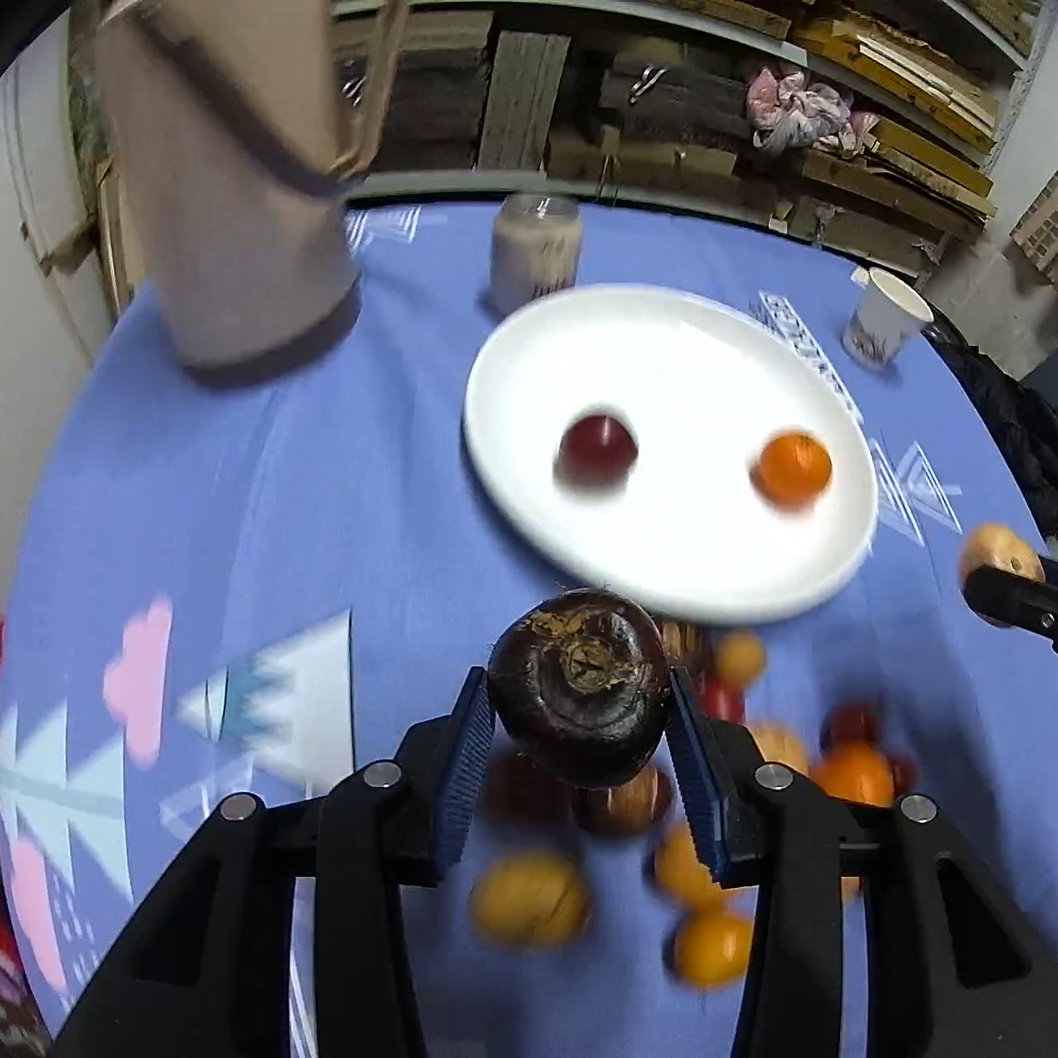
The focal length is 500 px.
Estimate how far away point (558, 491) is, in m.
0.264
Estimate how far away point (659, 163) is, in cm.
95.1
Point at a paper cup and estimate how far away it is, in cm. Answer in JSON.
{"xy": [892, 310], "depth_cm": 34.1}
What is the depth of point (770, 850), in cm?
6.4
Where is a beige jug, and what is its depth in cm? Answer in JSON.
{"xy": [232, 203], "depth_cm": 16.9}
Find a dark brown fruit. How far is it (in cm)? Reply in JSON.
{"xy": [579, 670], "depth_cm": 11.2}
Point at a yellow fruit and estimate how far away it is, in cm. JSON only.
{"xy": [530, 902], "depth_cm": 14.9}
